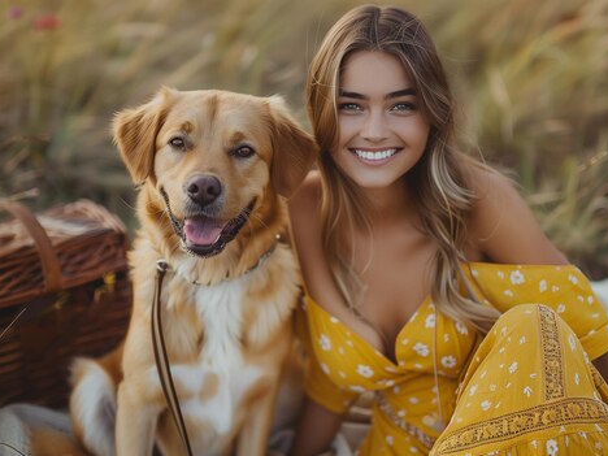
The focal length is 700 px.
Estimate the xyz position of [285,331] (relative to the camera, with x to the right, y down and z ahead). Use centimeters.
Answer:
(-6, 33, 226)

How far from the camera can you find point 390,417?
2422 millimetres

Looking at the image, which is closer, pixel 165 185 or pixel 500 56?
pixel 165 185

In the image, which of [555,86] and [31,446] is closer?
[31,446]

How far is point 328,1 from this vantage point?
5.24 meters

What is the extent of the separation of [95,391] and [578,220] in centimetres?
292

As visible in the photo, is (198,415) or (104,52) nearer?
(198,415)

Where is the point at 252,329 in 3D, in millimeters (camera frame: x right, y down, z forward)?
(-158, 313, 2167)

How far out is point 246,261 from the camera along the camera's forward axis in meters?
2.19

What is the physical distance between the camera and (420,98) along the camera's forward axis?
2093 mm

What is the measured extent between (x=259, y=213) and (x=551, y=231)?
2.48m

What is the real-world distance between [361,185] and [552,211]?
245 cm

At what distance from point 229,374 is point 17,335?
94cm

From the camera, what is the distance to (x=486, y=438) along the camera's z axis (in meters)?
1.80

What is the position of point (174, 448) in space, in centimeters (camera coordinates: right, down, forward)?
(-43, 73, 233)

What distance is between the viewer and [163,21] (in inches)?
206

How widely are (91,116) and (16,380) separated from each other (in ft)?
7.69

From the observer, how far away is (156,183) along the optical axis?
7.00 feet

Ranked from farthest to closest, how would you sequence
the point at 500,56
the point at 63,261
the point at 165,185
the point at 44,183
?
the point at 500,56 → the point at 44,183 → the point at 63,261 → the point at 165,185

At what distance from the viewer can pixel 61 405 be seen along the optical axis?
2855 mm

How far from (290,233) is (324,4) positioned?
131 inches

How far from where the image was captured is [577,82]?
477 cm

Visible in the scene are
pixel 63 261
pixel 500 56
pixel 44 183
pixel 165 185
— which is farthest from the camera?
pixel 500 56
